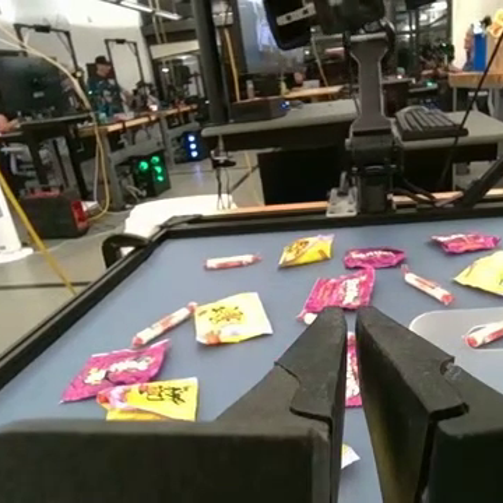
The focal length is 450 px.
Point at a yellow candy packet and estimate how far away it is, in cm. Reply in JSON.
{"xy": [308, 250], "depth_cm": 63.4}
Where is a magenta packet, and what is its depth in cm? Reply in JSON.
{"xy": [127, 365], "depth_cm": 41.7}
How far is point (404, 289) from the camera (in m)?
0.52
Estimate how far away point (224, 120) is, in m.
1.22
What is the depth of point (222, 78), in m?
1.18
